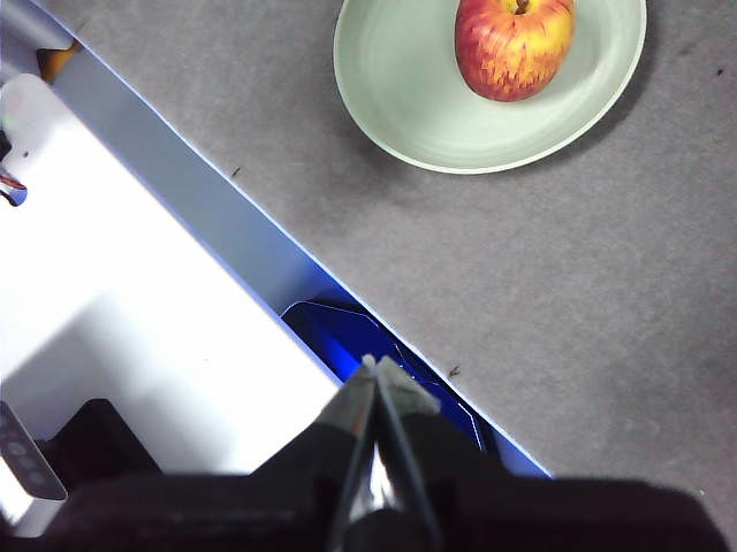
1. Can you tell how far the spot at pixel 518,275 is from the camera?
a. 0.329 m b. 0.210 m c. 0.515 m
a
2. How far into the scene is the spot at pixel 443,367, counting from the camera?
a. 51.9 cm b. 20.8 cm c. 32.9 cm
c
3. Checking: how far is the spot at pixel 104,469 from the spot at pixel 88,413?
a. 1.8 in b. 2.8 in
a
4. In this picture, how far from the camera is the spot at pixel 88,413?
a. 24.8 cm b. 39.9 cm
b
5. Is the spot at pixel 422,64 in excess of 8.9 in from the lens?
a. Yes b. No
a
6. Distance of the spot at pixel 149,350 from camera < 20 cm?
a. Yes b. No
b
